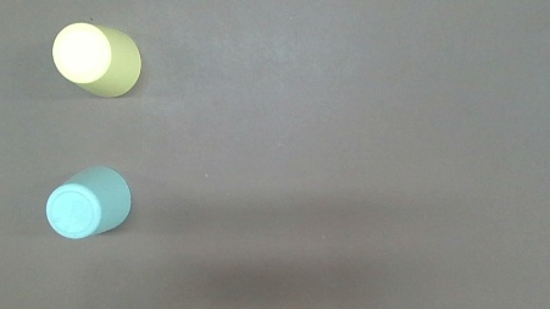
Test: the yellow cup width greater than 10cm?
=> nope
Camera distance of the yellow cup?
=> approx. 44.5cm
